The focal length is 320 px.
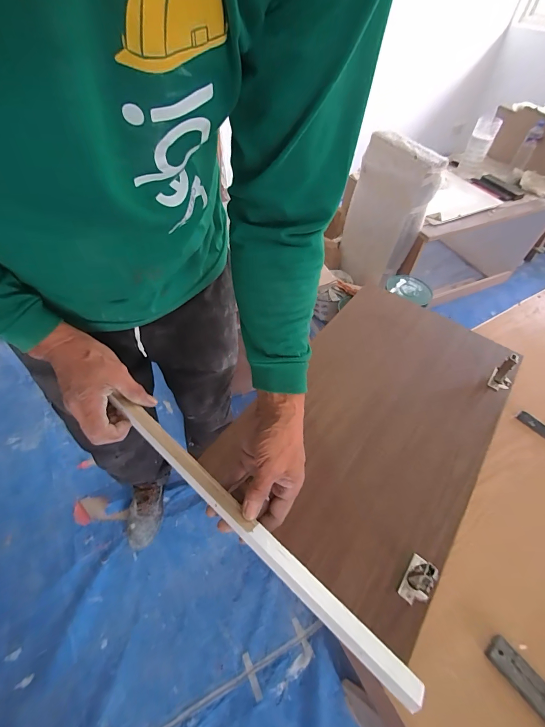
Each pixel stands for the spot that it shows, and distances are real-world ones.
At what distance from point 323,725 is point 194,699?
335mm

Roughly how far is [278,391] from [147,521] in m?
0.919

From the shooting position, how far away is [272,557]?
349mm

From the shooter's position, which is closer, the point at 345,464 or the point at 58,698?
the point at 345,464

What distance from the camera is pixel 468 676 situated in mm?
421

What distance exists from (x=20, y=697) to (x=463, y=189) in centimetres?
232.3

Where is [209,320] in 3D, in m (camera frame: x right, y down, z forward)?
(-0.113, -0.078, 0.577)

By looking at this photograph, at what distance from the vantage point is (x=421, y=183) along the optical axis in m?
1.156

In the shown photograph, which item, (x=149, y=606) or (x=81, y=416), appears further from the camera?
(x=149, y=606)

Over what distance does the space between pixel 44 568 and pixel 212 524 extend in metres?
0.522

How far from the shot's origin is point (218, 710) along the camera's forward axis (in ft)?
2.727

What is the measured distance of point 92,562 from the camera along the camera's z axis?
1013mm

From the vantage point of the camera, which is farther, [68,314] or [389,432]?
[389,432]

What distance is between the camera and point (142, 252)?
0.338 metres

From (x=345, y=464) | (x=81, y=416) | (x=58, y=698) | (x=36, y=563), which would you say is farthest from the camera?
(x=36, y=563)

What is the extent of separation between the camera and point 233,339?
650 mm

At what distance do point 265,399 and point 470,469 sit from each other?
0.406 m

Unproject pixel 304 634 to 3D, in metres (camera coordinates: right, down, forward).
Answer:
(0.092, 0.787, 0.930)

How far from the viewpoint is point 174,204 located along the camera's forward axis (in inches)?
12.05

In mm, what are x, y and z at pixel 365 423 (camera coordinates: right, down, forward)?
(183, 118, 632)

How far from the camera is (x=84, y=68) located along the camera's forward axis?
0.169m

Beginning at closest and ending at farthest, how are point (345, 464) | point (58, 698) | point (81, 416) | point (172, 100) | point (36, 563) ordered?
point (172, 100), point (81, 416), point (345, 464), point (58, 698), point (36, 563)

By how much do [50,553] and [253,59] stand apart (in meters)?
1.339
